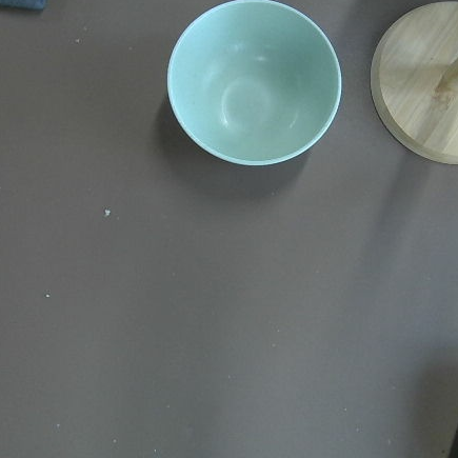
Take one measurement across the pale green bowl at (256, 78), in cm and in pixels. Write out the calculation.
Physical size ≈ 13.3 cm
Edge pixels: (167, 82), (340, 82)
Size in the image = 340 - 167 = 173 px
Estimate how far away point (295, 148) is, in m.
0.377
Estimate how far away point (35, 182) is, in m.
0.412
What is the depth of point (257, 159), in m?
0.375
